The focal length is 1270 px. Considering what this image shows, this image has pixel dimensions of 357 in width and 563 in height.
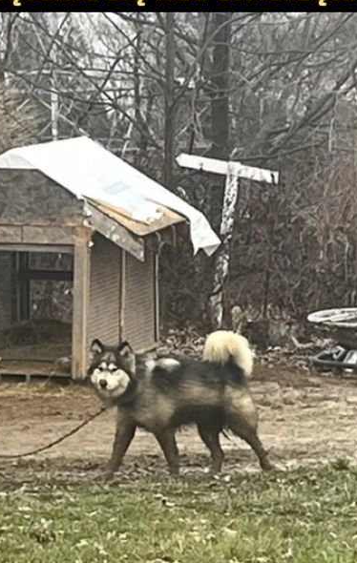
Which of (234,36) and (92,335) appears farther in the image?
(234,36)

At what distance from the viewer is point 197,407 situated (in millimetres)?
10498

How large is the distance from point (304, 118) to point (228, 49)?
202cm

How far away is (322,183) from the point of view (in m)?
21.0

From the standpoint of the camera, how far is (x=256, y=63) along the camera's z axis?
24600mm

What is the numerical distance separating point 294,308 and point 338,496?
11813mm

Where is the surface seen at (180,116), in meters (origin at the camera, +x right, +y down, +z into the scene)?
(0.04, -3.09, 23.93)

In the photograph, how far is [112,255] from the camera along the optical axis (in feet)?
55.5

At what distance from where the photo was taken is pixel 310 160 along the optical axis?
22.3 m

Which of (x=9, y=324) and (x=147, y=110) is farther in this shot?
(x=147, y=110)

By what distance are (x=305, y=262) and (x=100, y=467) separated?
32.5ft

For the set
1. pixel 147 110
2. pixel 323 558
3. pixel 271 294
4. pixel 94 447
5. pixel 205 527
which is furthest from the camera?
pixel 147 110

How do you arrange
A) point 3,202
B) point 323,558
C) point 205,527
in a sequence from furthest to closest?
point 3,202, point 205,527, point 323,558

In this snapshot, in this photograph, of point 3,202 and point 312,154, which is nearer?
point 3,202

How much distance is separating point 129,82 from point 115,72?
59.4 inches

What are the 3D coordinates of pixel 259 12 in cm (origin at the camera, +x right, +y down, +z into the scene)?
(130, -434, 2069)

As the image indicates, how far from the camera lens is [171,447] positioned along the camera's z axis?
10.5 m

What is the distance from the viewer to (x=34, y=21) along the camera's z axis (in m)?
24.4

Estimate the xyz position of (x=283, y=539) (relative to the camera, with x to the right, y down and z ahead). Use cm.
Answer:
(55, 135, 661)

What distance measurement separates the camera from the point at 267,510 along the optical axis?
26.2 ft

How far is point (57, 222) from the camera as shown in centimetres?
1551

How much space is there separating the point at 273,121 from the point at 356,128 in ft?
7.93

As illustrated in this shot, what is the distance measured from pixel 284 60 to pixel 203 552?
61.0 ft
